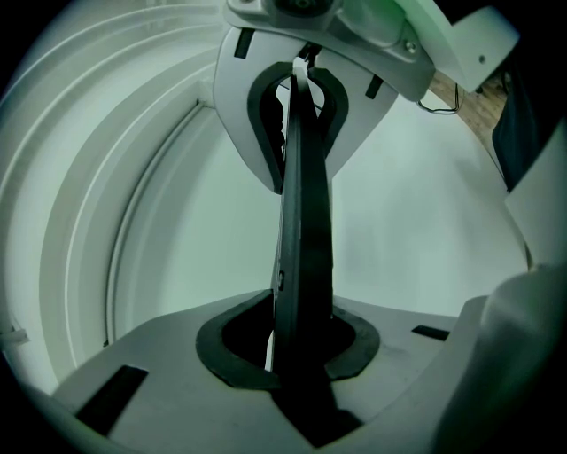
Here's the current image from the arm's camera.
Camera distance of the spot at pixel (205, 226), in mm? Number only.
617
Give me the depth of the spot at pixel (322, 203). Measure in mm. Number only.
72
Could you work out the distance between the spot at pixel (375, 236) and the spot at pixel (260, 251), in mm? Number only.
525
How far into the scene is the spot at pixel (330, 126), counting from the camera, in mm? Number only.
76
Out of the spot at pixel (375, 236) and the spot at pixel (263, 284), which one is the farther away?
spot at pixel (263, 284)
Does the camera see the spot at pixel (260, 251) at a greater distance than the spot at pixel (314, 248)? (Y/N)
Y
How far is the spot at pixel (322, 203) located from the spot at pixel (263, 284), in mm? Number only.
681
